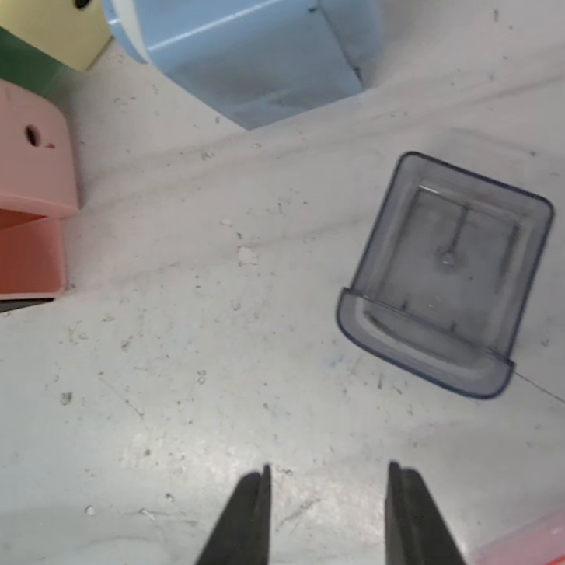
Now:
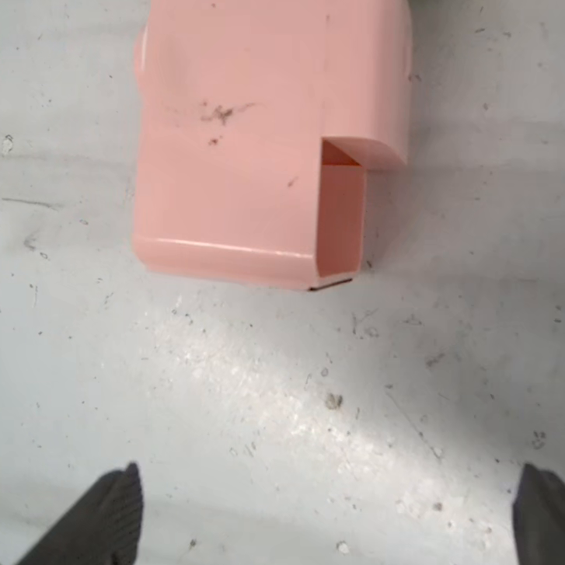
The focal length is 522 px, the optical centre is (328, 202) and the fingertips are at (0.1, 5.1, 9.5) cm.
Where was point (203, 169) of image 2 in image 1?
out of view
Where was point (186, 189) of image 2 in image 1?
out of view
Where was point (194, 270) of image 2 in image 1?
out of view
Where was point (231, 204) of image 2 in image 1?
out of view
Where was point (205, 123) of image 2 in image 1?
out of view
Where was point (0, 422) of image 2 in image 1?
out of view
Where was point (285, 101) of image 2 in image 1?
out of view
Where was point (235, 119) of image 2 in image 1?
out of view
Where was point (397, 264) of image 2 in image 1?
[91, 280]
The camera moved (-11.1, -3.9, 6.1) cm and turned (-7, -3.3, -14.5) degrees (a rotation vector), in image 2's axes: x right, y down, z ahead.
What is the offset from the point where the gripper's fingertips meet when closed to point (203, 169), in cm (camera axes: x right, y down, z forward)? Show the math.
In image 1: out of view, so can't triangulate
Depth ≈ 12.5 cm
Right of the camera = (x - centre x) · depth / focal length = (203 - 328) · 12.5 / 522 = -3.0 cm
Down from the camera = (y - centre y) · depth / focal length = (169 - 202) · 12.5 / 522 = -0.8 cm
Offset = (right, down, depth) - fingertips = (-3.0, -0.8, 12.5) - (0.1, 5.1, 9.5) = (-3.1, -5.9, 3.0) cm
Between the fingers? no
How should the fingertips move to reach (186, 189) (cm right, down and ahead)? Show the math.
In image 1: out of view, so can't triangulate
Depth ≈ 12.6 cm
Right of the camera = (x - centre x) · depth / focal length = (186 - 328) · 12.6 / 522 = -3.4 cm
Down from the camera = (y - centre y) · depth / focal length = (189 - 202) · 12.6 / 522 = -0.3 cm
Offset = (right, down, depth) - fingertips = (-3.4, -0.3, 12.6) - (0.1, 5.1, 9.5) = (-3.5, -5.4, 3.1) cm
Between the fingers? no
